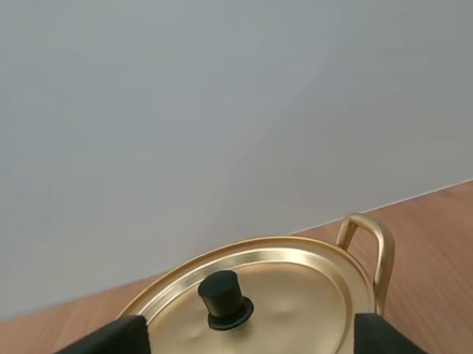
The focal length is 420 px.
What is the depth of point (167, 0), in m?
0.33
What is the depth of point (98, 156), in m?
0.38
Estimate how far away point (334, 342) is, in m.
0.21
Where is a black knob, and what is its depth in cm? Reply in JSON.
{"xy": [224, 298], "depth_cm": 22.8}
